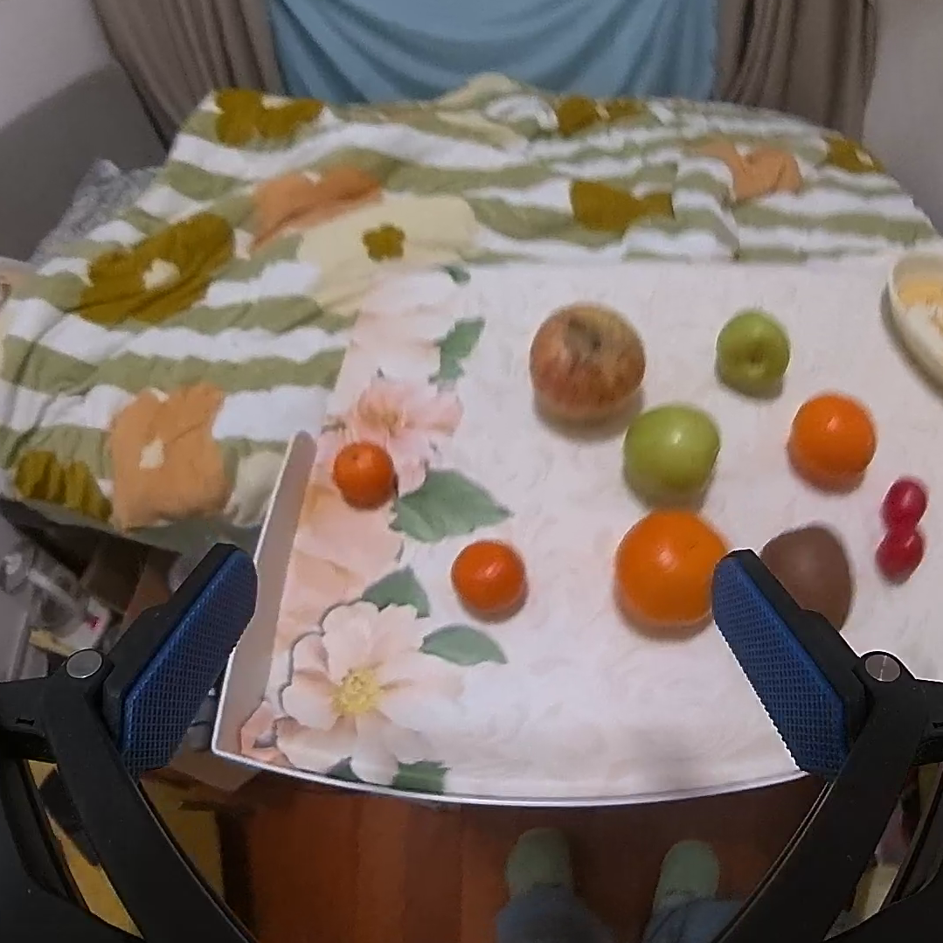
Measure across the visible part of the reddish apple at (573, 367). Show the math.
Physical size ≈ 7.0 cm
Edges: (529, 367), (645, 367)
Size in pixels = 645 - 529 = 116 px
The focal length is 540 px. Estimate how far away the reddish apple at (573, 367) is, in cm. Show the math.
Depth = focal length × physical size / size in pixels = 540 × 7.0 / 116 = 32.6 cm
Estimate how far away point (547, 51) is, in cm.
133.6
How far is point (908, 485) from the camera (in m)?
0.25
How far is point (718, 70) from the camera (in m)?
1.26
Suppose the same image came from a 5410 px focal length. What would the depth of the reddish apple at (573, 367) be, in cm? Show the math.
Depth = focal length × physical size / size in pixels = 5410 × 7.0 / 116 = 326.5 cm
